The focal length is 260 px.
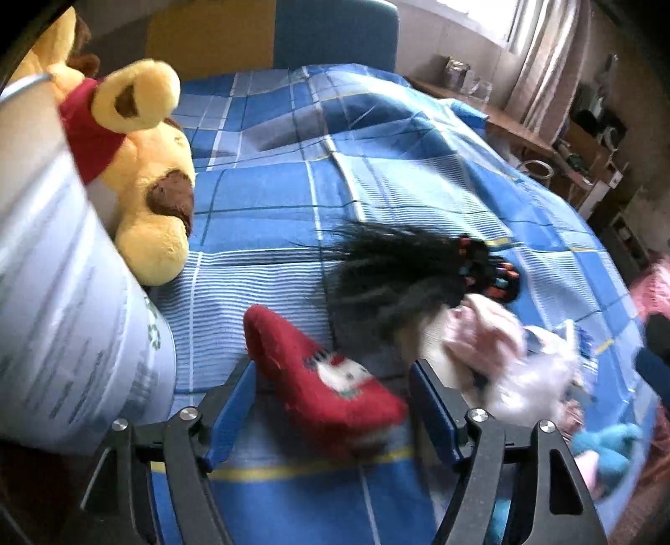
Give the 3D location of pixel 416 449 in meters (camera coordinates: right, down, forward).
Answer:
(0.049, 0.091, 0.124)

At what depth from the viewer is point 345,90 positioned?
0.336 m

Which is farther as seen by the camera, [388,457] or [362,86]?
[362,86]

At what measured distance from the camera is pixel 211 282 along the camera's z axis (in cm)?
16.7

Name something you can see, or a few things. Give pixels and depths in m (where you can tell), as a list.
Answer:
- big white tin (63, 293)
- red soft toy (318, 377): 0.114 m

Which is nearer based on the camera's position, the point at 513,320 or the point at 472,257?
the point at 513,320

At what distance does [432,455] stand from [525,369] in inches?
2.85

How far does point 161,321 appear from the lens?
0.432ft

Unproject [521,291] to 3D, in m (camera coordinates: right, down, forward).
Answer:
(0.187, -0.002, 0.205)

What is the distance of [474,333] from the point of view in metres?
0.123

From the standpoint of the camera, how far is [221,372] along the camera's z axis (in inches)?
5.31

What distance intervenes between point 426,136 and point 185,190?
1.053 feet

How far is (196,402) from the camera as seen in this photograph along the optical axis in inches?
4.86

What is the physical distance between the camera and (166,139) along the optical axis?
127mm

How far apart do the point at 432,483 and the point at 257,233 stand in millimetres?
217

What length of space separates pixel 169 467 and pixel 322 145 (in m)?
0.358

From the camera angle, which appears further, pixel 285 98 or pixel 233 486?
pixel 285 98

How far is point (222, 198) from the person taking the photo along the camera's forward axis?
0.709 feet
